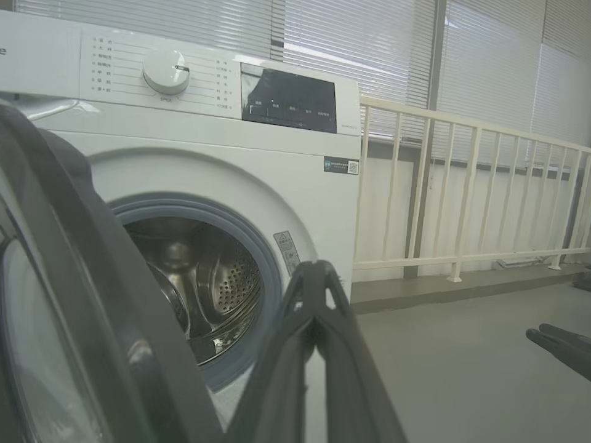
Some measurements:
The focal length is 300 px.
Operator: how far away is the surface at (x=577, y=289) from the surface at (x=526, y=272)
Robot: 0.33 m.
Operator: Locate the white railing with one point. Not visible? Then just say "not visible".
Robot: (x=470, y=185)
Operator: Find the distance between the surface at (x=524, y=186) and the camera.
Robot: 1.57 m.
